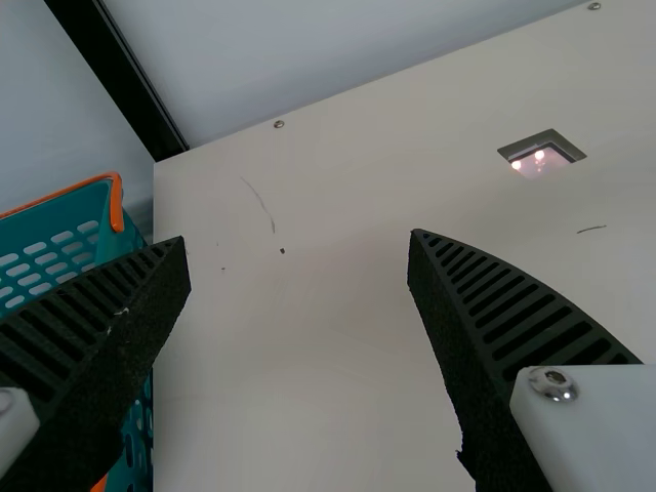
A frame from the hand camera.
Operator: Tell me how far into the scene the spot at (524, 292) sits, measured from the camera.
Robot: 9.4 centimetres
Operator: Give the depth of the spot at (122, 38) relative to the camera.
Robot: 43.2 centimetres
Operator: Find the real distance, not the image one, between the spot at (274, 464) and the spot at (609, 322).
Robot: 24.6 centimetres
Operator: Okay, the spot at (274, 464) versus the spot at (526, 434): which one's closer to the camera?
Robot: the spot at (526, 434)
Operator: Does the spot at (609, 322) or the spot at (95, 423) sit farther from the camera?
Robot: the spot at (609, 322)
